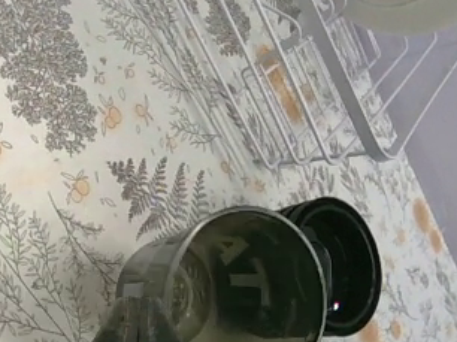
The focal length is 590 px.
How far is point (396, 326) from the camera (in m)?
0.59
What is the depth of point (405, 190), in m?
0.67
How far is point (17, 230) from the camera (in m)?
0.32
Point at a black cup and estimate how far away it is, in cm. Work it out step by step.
Position in the image: (341, 238)
Edge pixels: (317, 199), (364, 324)
Size in pixels = sqrt((364 - 317)**2 + (324 - 199)**2) = 134 px
Real size ~ 8.8 cm
Depth = focal length * real size / size in pixels = 590 * 8.8 / 134 = 38.7 cm
